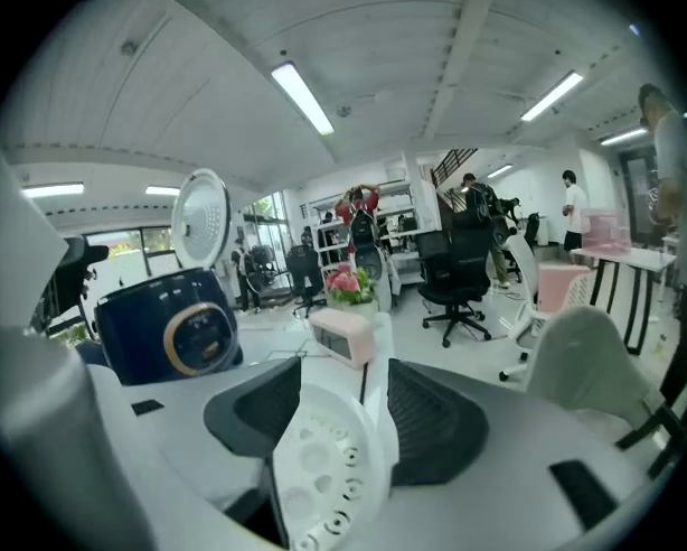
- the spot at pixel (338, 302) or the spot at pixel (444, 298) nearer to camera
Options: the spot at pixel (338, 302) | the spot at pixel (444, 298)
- the spot at pixel (338, 302)
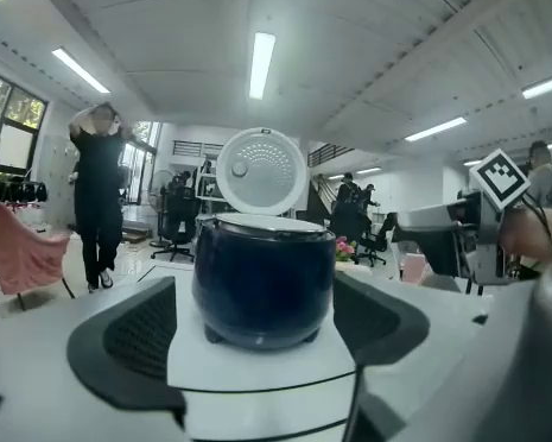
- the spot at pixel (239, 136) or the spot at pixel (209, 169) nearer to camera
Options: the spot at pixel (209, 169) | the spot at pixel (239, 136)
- the spot at pixel (239, 136)
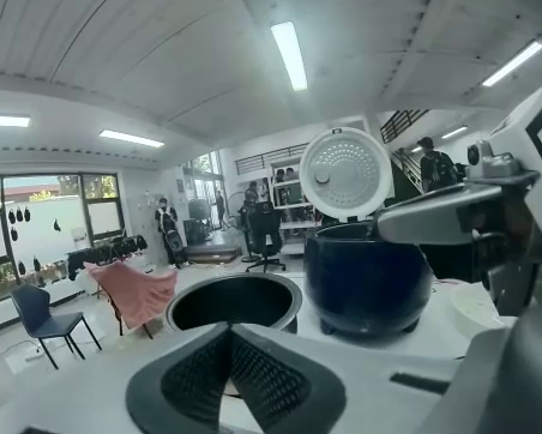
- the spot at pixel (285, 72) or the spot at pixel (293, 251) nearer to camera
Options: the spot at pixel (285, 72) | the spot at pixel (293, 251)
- the spot at pixel (285, 72)
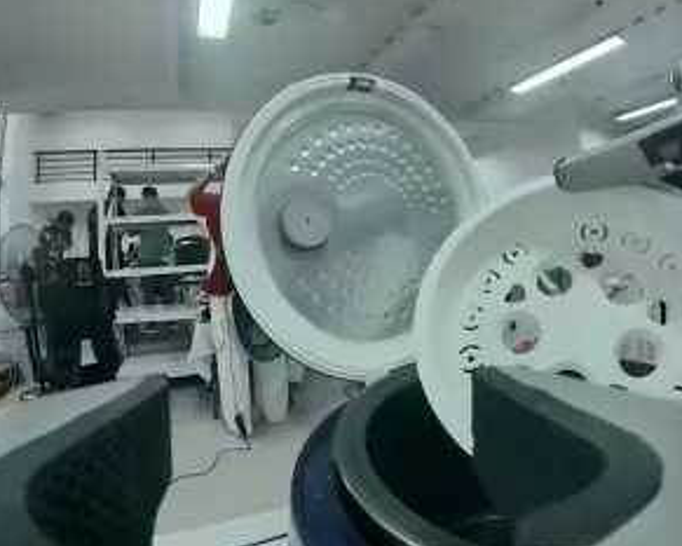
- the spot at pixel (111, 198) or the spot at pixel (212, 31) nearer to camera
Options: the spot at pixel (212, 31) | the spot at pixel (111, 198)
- the spot at pixel (212, 31)
